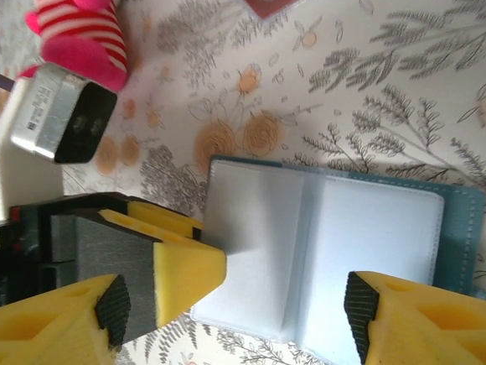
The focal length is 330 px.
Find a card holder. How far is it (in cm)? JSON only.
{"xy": [323, 239], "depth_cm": 17.0}
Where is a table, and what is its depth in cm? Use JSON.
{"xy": [399, 88], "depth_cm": 16.3}
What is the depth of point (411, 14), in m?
0.160
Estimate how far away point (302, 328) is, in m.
0.178
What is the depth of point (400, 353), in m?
0.066
